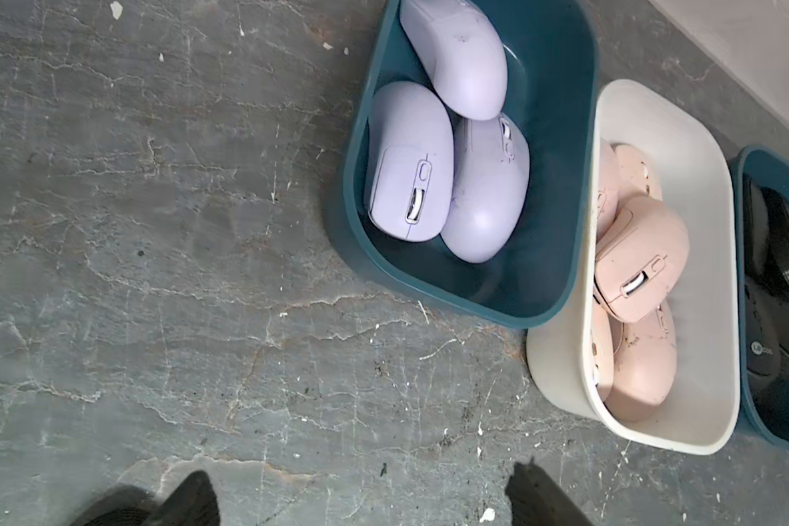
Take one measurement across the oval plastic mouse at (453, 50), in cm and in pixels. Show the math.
Physical size ≈ 5.4 cm
Edge pixels: (423, 66), (495, 30)
Size in pixels = sqrt((495 - 423)^2 + (66 - 30)^2) = 80 px
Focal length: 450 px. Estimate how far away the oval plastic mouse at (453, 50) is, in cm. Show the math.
Depth = focal length * physical size / size in pixels = 450 * 5.4 / 80 = 30.4 cm
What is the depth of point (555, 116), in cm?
34.7
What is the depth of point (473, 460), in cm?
30.7
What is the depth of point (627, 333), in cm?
34.8
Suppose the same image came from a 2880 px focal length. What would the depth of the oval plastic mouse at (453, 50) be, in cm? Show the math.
Depth = focal length * physical size / size in pixels = 2880 * 5.4 / 80 = 194.4 cm
